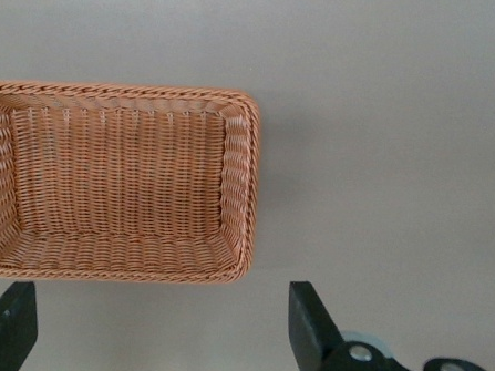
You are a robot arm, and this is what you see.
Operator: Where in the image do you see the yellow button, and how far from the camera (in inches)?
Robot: No yellow button visible
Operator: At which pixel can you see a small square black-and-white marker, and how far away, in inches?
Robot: No small square black-and-white marker in this image
Operator: Find the brown basket and give the pixel.
Robot: [110, 91]
